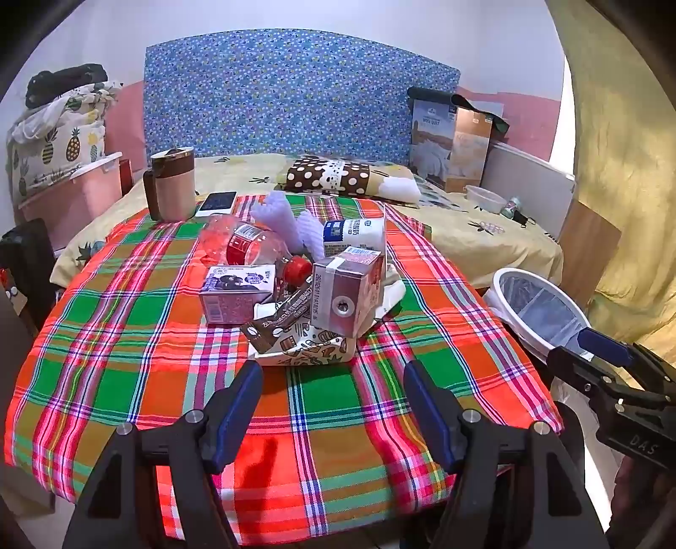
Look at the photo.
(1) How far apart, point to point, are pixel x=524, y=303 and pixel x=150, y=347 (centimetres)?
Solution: 62.9 centimetres
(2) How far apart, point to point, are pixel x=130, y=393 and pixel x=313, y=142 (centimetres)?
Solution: 151.1 centimetres
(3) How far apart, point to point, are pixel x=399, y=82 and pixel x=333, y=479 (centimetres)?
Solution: 176.7 centimetres
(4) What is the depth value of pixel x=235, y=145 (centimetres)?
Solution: 121.1 centimetres
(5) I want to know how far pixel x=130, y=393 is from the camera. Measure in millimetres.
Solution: 155 millimetres
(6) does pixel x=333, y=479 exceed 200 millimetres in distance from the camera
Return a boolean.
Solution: false
